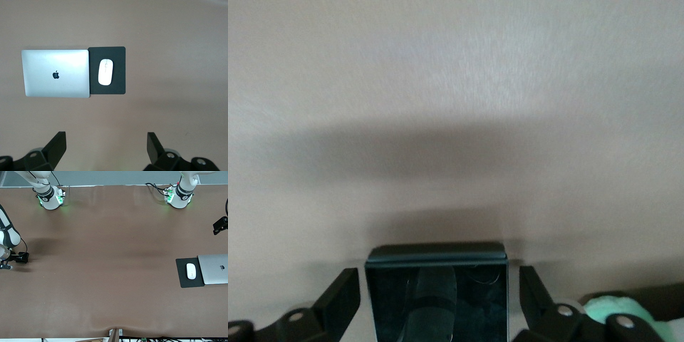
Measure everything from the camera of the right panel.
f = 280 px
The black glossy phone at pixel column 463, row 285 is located 1.0 in from the end effector's fingertips.
